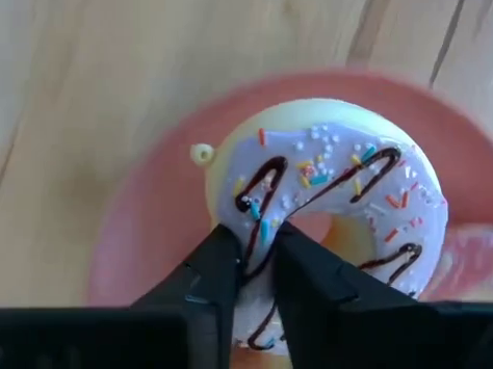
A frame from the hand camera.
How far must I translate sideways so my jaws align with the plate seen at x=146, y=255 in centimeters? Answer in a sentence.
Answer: The TCP must translate sideways to align with the plate seen at x=146, y=255, by 4.8 cm to the left.
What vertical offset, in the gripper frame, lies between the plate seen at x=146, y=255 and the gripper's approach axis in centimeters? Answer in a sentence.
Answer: To line the gripper up with the plate seen at x=146, y=255 in its own frame, it must move 3.0 cm down.
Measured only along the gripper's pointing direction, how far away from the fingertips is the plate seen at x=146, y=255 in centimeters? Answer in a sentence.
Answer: The forward offset of the plate seen at x=146, y=255 from the gripper's fingertips along the gripper's pointing direction is 3.8 cm.
